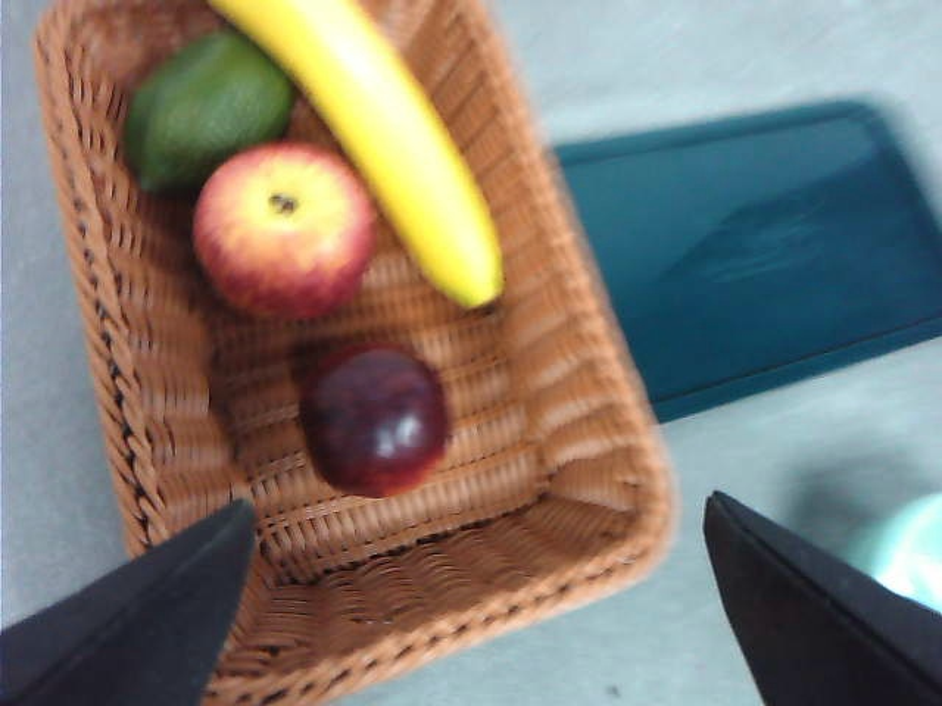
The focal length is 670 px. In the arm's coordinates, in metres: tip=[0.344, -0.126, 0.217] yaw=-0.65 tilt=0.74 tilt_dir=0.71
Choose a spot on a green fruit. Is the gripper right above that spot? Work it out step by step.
Green fruit: at (208, 103)
Going straight down, the gripper lands at: (409, 566)
Offset right in the image ≈ -0.092 m
Offset up in the image ≈ 0.176 m
Image right, in the arm's axes = (cos(yaw), sin(yaw)) = (cos(-0.65), sin(-0.65)) = (0.796, -0.605)
Image up, in the arm's axes = (-sin(yaw), cos(yaw)) = (0.605, 0.796)
Move = offset right × image right + offset up × image up = -0.092 × (0.796, -0.605) + 0.176 × (0.605, 0.796) = (0.033, 0.196) m
Target = tip + move = (0.344, -0.126) + (0.033, 0.196) = (0.377, 0.070) m
Distance to move = √(0.033² + 0.196²) = 0.199 m
Lined up (within 0.02 m)? 0.199 ≥ 0.02, so no
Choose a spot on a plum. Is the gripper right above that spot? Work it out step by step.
Plum: at (376, 419)
Going straight down, the gripper lands at: (409, 566)
Offset right in the image ≈ -0.018 m
Offset up in the image ≈ 0.049 m
Image right, in the arm's axes = (cos(yaw), sin(yaw)) = (cos(-0.65), sin(-0.65)) = (0.796, -0.605)
Image up, in the arm's axes = (-sin(yaw), cos(yaw)) = (0.605, 0.796)
Move = offset right × image right + offset up × image up = -0.018 × (0.796, -0.605) + 0.049 × (0.605, 0.796) = (0.015, 0.050) m
Target = tip + move = (0.344, -0.126) + (0.015, 0.050) = (0.359, -0.076) m
Distance to move = √(0.015² + 0.050²) = 0.052 m
Lined up (within 0.02 m)? 0.052 ≥ 0.02, so no
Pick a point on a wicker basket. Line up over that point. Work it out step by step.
Wicker basket: at (589, 487)
Going straight down, the gripper lands at: (409, 566)
Offset right in the image ≈ 0.075 m
Offset up in the image ≈ 0.033 m
Image right, in the arm's axes = (cos(yaw), sin(yaw)) = (cos(-0.65), sin(-0.65)) = (0.796, -0.605)
Image up, in the arm's axes = (-sin(yaw), cos(yaw)) = (0.605, 0.796)
Move = offset right × image right + offset up × image up = 0.075 × (0.796, -0.605) + 0.033 × (0.605, 0.796) = (0.080, -0.019) m
Target = tip + move = (0.344, -0.126) + (0.080, -0.019) = (0.424, -0.145) m
Distance to move = √(0.080² + (-0.019)²) = 0.082 m
Lined up already (within 0.02 m)? 0.082 ≥ 0.02, so no
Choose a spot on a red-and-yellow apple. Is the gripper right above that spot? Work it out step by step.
Red-and-yellow apple: at (283, 227)
Going straight down, the gripper lands at: (409, 566)
Offset right in the image ≈ -0.056 m
Offset up in the image ≈ 0.117 m
Image right, in the arm's axes = (cos(yaw), sin(yaw)) = (cos(-0.65), sin(-0.65)) = (0.796, -0.605)
Image up, in the arm's axes = (-sin(yaw), cos(yaw)) = (0.605, 0.796)
Move = offset right × image right + offset up × image up = -0.056 × (0.796, -0.605) + 0.117 × (0.605, 0.796) = (0.026, 0.127) m
Target = tip + move = (0.344, -0.126) + (0.026, 0.127) = (0.370, 0.001) m
Distance to move = √(0.026² + 0.127²) = 0.130 m
Lined up (within 0.02 m)? 0.130 ≥ 0.02, so no
